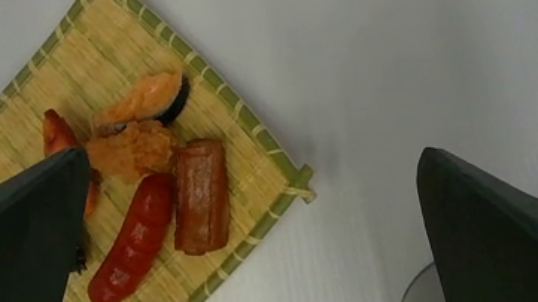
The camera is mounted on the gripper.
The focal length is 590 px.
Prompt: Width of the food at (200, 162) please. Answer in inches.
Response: My estimate is 1.3 inches.

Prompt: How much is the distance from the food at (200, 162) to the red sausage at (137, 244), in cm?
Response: approx 6.5 centimetres

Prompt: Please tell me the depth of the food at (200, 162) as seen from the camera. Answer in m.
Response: 0.368 metres or so.

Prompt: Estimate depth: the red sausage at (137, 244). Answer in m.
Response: 0.368 metres.

